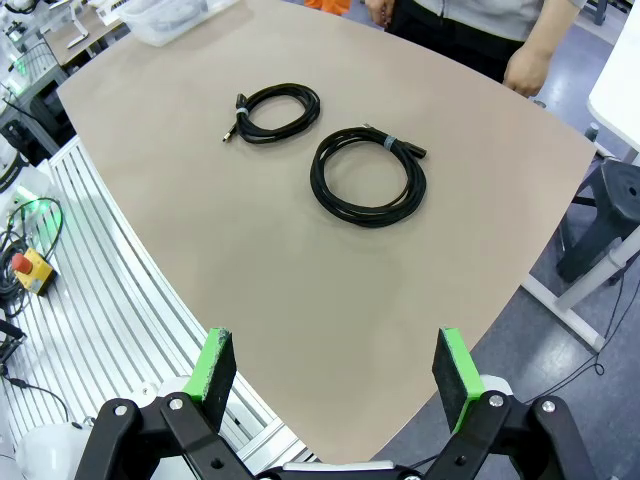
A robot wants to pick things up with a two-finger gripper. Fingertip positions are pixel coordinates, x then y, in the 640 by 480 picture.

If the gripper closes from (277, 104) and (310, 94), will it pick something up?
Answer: No

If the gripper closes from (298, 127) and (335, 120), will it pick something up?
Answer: No

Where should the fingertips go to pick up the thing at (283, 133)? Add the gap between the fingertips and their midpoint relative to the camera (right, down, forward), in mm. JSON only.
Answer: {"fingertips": [[264, 151], [265, 125]], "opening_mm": 57, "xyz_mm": [-86, -163, 521]}

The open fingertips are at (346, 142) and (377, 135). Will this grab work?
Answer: No

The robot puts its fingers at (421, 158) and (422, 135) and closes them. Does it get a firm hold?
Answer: No

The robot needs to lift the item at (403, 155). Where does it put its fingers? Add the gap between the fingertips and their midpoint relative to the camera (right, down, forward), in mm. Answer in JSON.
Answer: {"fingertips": [[398, 177], [433, 176]], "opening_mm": 47, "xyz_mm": [122, -91, 453]}

